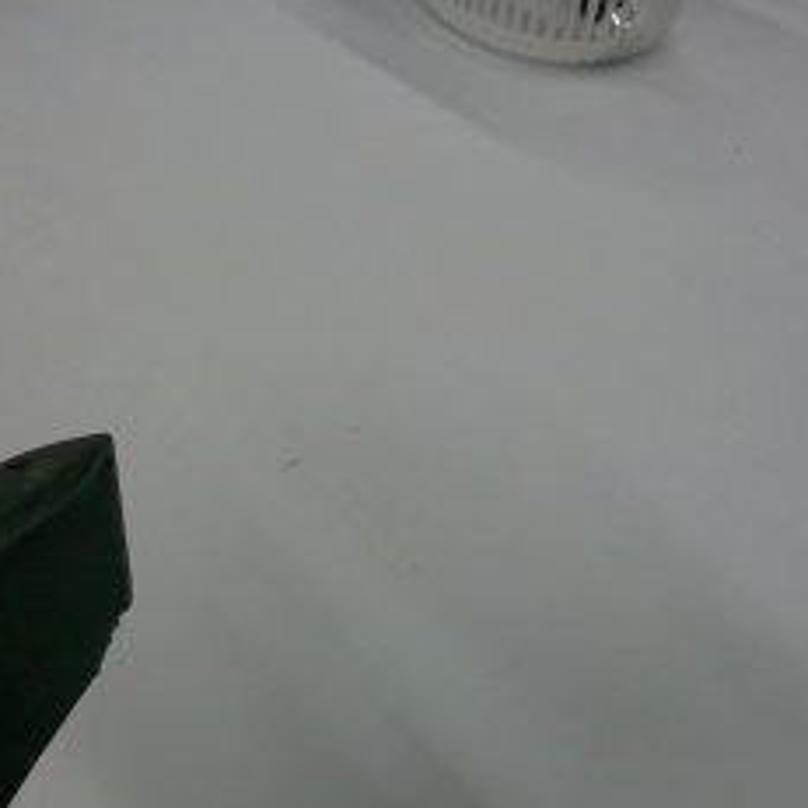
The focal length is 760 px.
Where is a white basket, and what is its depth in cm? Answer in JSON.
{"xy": [515, 33], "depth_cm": 30.9}
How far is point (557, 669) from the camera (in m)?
0.164
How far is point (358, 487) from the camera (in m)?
0.189
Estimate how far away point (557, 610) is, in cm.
17.3
